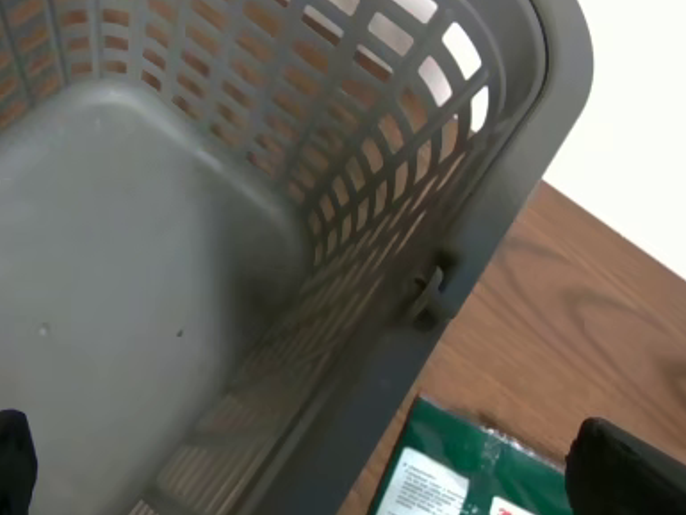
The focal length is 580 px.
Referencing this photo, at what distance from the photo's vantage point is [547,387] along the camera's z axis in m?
0.502

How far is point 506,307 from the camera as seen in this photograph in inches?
20.44

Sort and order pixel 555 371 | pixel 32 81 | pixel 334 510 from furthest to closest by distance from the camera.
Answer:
pixel 555 371 → pixel 32 81 → pixel 334 510

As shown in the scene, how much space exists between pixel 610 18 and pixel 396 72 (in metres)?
0.236

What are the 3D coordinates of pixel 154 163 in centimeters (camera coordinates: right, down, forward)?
(-14.5, -7.2, 43.1)

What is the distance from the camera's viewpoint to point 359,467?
147mm

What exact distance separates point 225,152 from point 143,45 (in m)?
0.097

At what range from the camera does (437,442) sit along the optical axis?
43.6 cm

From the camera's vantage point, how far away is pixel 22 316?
0.364 m

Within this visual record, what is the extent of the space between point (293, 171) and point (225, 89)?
0.245ft

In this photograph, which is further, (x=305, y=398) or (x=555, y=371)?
(x=555, y=371)

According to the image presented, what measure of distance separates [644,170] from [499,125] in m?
0.375

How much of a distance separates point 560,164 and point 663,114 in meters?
0.104

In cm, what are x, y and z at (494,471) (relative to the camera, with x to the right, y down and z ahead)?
(10.8, 15.5, 42.9)

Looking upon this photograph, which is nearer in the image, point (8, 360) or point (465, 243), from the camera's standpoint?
point (465, 243)

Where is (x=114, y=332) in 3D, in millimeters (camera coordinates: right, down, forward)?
(-153, 50, 379)

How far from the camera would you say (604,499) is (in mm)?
88

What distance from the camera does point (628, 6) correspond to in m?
0.430

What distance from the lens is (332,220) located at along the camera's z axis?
0.406 meters

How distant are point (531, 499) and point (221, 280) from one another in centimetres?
27.1

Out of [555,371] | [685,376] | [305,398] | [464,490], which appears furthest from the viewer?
[685,376]

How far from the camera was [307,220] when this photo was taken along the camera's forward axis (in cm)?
43.6

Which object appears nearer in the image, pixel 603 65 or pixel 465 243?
pixel 465 243
